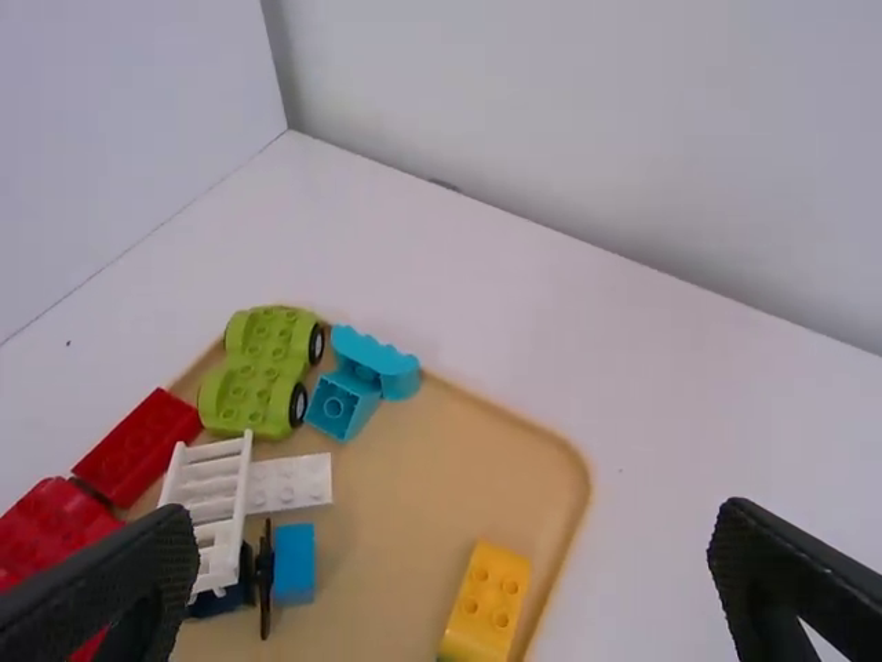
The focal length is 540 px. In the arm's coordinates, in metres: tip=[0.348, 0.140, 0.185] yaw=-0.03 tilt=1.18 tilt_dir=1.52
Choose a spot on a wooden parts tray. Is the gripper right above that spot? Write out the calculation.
Wooden parts tray: pixel (415, 462)
Going straight down, the gripper lands: below the picture
Gap right in the picture ~ -0.015 m
Gap up in the picture ~ 0.128 m
Picture right, in the arm's axes = (cos(yaw), sin(yaw)) = (cos(-0.03), sin(-0.03)) = (1.000, -0.030)
Picture up, in the arm's axes = (-sin(yaw), cos(yaw)) = (0.030, 1.000)
Move = gap right * picture right + gap up * picture up = -0.015 * (1.000, -0.030) + 0.128 * (0.030, 1.000) = (-0.011, 0.128) m
New position = tip + move = (0.348, 0.140) + (-0.011, 0.128) = (0.337, 0.268) m
Distance to move = sqrt((-0.011)**2 + 0.128**2) = 0.128 m
Lined up (within 0.02 m)? 0.128 >= 0.02, so no
